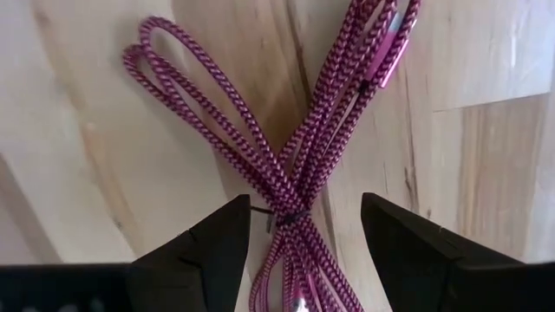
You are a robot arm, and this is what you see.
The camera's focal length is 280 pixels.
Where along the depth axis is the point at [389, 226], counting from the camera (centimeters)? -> Roughly 8.2 cm
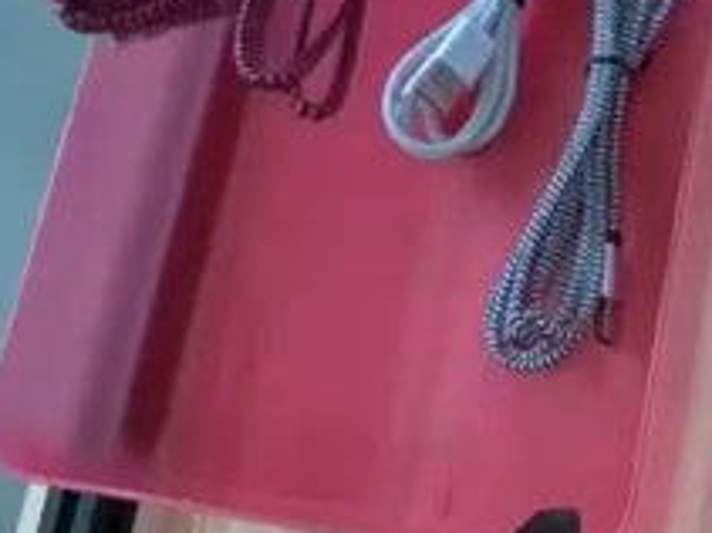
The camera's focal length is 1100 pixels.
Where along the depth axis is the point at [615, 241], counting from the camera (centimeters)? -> Roughly 31.4 cm
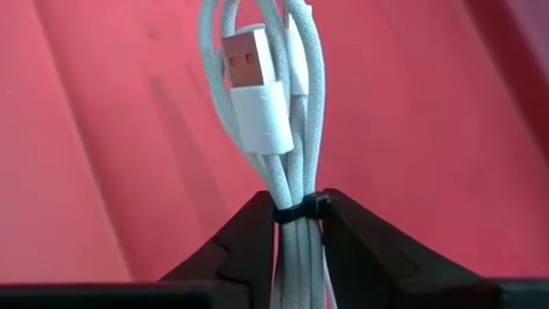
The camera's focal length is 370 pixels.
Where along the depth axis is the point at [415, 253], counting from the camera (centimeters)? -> Roughly 6.9 cm
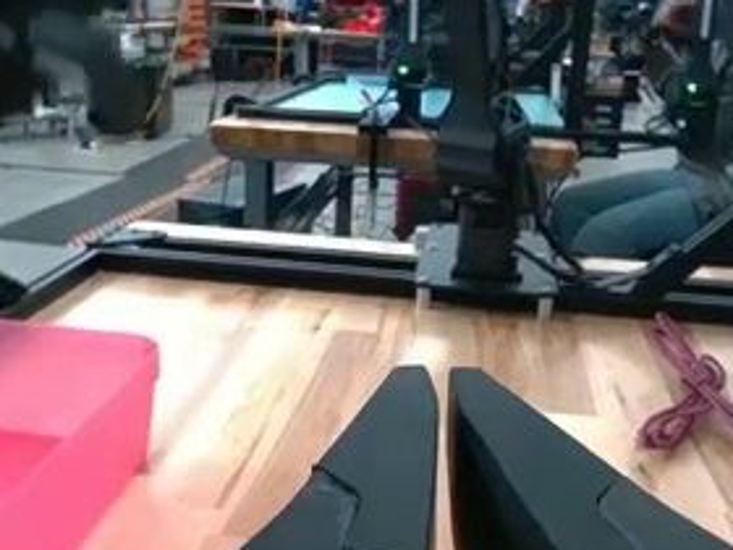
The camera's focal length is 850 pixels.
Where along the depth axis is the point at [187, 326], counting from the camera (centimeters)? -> Roughly 67.1 cm
